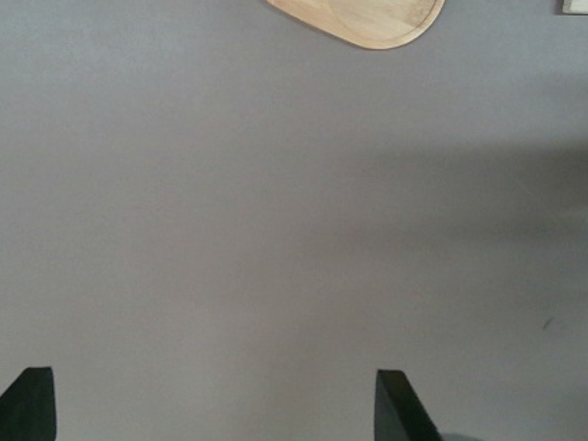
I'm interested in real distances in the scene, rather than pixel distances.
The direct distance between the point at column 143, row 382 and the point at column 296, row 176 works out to 32.6cm.
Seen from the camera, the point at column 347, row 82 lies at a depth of 60.6cm.
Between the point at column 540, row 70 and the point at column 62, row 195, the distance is 56.1cm.
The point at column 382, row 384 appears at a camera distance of 14.2cm.
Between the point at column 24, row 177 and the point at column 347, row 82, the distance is 38.8cm.
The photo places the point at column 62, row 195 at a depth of 61.8cm.
